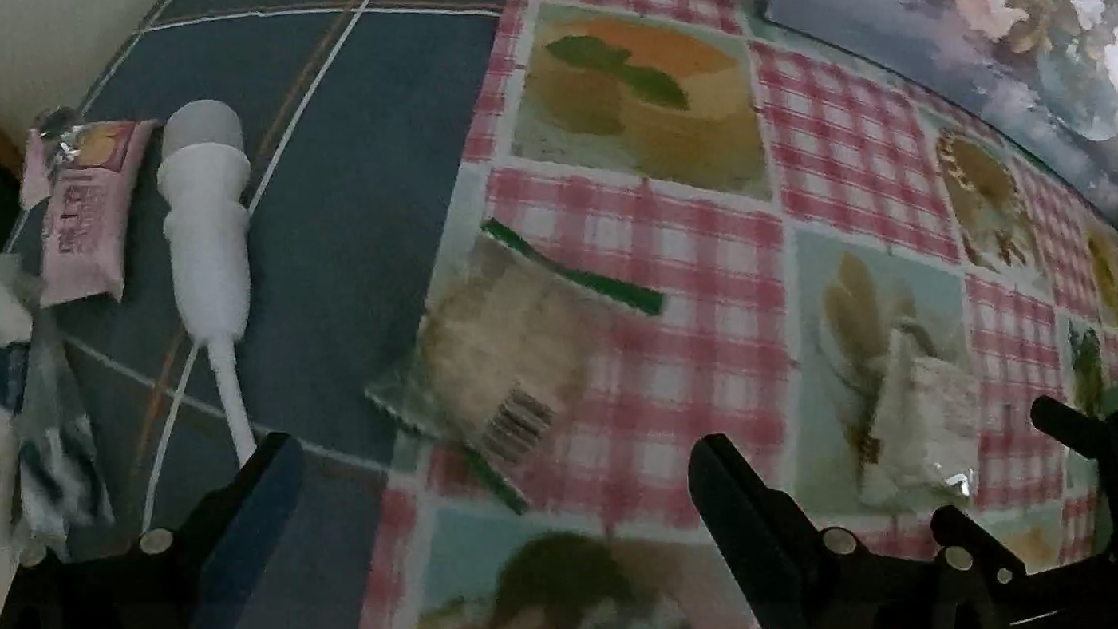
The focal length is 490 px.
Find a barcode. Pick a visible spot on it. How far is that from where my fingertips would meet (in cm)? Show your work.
Where the fingertips would meet: pixel (491, 428), depth ≈ 13.1 cm
Barcode: pixel (524, 418), depth ≈ 13.8 cm
Ahead = object depth - fingertip depth = 13.8 - 13.1 = 0.7 cm
Right of the fingertips ≈ 0.9 cm
Down from the fingertips ≈ -0.1 cm
Total distance = √(ahead² + right² + down²) = √(0.7² + 0.9² + (-0.1)²) = 1.1 cm
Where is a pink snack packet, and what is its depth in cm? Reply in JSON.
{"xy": [85, 220], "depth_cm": 16.2}
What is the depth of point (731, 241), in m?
0.176
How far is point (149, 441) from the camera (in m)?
0.155
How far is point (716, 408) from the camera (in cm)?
15.4
